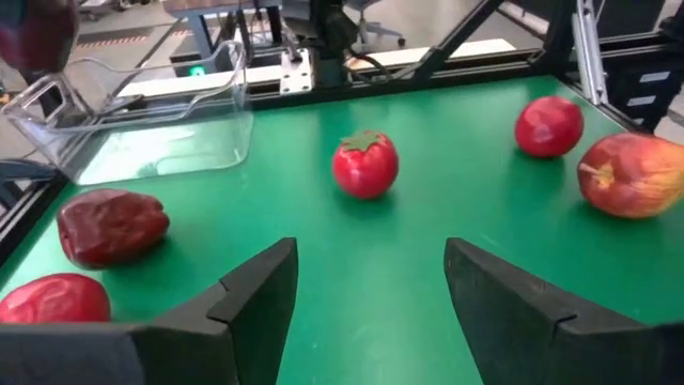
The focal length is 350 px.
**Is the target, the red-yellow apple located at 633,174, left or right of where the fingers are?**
right

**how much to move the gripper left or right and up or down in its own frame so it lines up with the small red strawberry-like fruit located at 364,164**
right by 0.3 inches, down by 1.2 inches

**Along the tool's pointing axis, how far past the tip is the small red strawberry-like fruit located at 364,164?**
8.9 inches

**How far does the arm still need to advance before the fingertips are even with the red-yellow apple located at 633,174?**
6.8 inches

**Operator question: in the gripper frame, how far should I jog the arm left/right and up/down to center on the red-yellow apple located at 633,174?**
right by 8.9 inches, down by 0.9 inches

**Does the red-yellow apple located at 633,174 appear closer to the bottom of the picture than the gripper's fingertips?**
no

